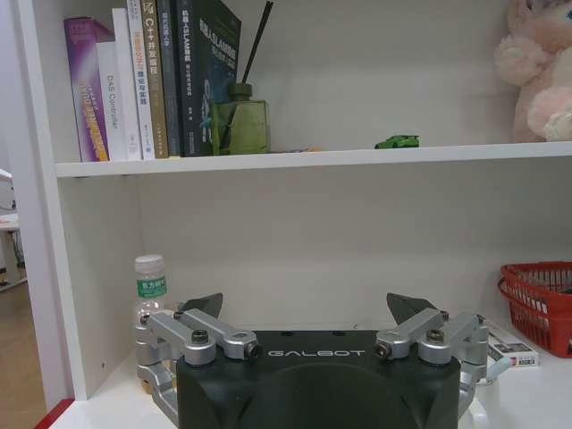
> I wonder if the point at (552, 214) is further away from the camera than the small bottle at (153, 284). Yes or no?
yes
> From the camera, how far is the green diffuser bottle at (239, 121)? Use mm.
about 566mm
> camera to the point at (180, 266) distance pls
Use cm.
about 73.4cm
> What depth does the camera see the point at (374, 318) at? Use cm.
about 73.7cm
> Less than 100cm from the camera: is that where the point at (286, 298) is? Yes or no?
yes
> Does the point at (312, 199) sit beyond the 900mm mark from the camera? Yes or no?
no
